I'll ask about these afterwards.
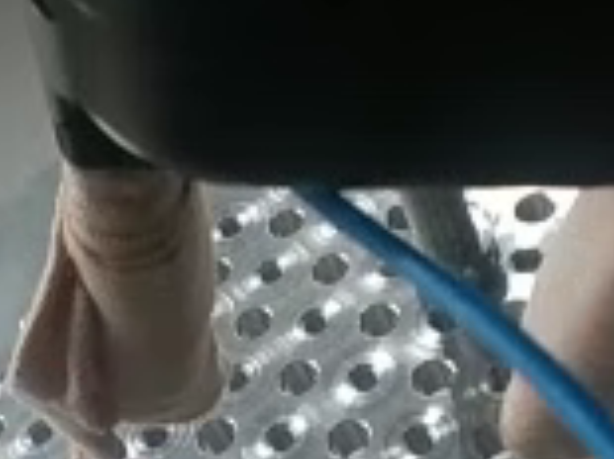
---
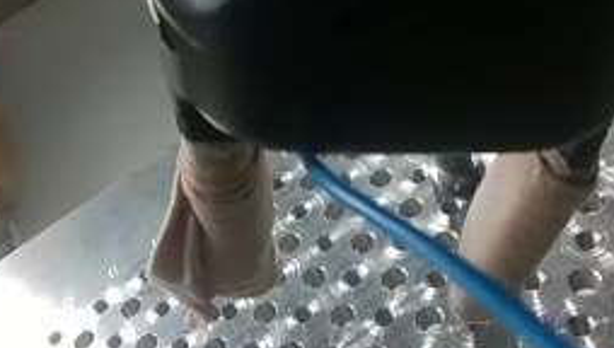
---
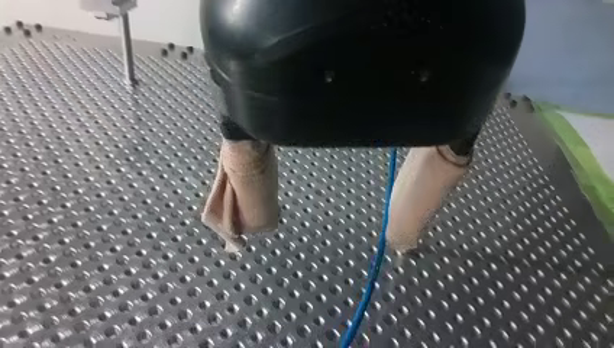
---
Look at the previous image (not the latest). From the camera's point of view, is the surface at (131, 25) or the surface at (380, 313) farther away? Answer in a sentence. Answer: The surface at (131, 25) lies farther out.
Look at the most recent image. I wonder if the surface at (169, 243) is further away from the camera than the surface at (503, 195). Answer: no
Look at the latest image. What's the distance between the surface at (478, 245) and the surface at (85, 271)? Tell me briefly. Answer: ~0.320 meters
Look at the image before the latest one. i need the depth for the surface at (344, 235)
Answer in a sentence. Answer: Its depth is about 0.249 meters.
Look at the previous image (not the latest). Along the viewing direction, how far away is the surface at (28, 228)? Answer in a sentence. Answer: The depth is 1.499 meters.
